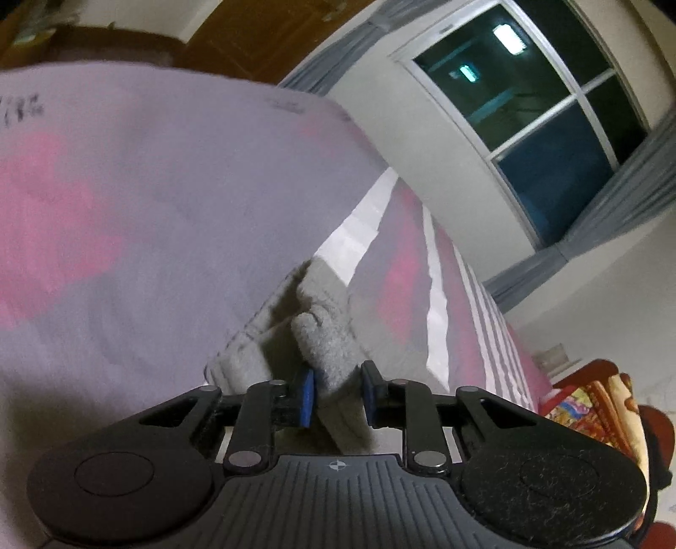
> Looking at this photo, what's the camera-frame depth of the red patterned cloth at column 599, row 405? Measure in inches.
31
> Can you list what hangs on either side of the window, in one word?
Curtains
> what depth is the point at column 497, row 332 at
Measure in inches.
38
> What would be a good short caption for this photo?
Gripper at a folded grey cloth
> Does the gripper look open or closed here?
Partly open, around grey cloth
